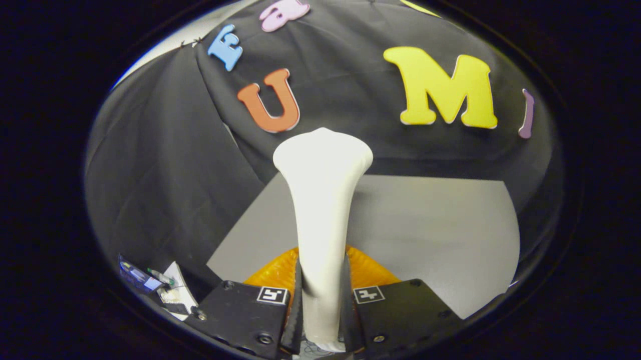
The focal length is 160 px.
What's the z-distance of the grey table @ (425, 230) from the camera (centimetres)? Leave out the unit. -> 20.6
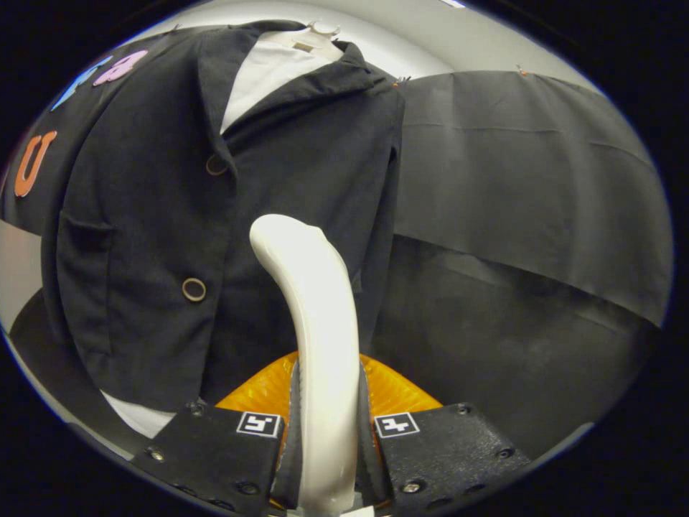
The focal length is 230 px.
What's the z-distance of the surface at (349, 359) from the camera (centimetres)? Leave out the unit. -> 10.8
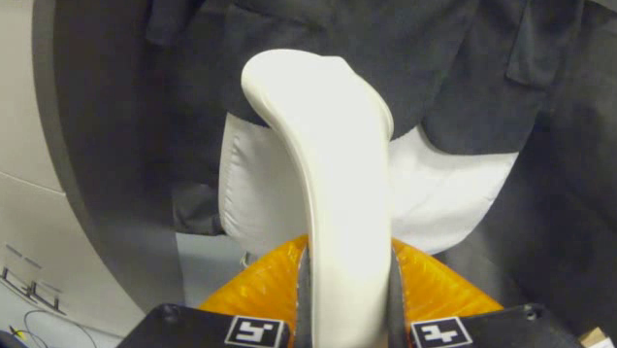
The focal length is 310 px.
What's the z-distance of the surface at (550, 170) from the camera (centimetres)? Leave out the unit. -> 51.5
